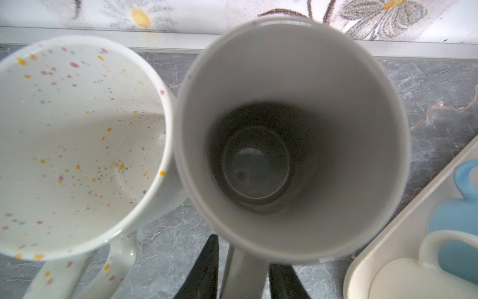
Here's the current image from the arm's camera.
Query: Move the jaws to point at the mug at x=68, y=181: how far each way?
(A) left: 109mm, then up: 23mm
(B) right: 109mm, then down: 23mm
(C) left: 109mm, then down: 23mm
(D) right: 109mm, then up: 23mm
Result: A
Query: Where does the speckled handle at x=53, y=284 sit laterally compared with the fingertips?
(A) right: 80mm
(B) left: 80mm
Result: B
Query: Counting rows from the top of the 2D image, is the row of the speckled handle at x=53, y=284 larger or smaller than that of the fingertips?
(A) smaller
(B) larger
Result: B
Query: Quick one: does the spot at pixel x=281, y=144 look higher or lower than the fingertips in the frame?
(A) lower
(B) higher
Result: B
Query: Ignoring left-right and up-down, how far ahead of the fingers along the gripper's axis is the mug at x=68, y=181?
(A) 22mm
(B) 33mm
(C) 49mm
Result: A
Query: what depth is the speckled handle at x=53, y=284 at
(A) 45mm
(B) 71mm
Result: B
